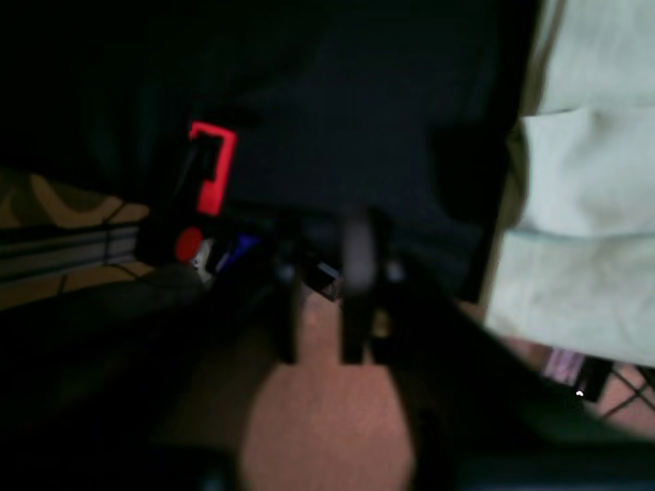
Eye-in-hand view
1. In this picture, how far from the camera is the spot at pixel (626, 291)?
167 millimetres
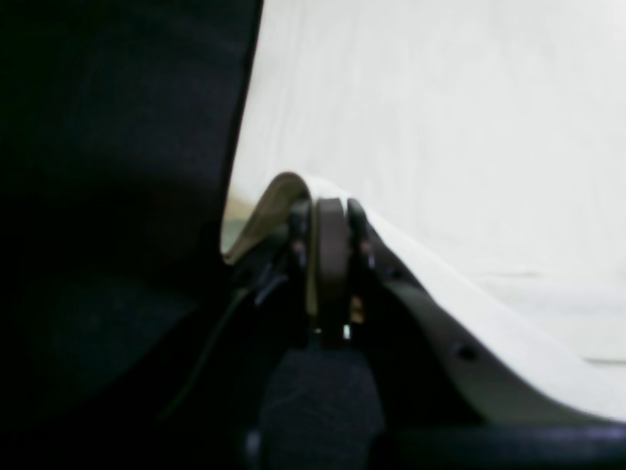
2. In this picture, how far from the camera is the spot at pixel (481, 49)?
231 millimetres
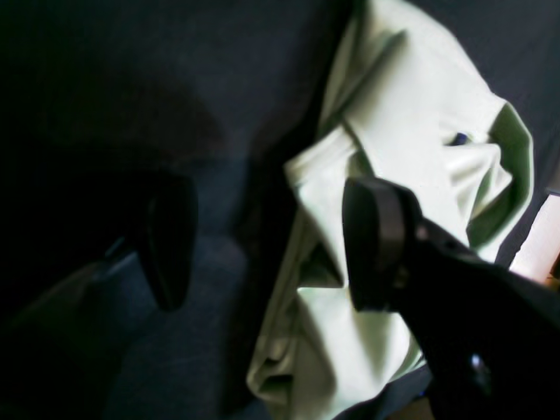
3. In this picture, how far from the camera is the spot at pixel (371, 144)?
134 millimetres
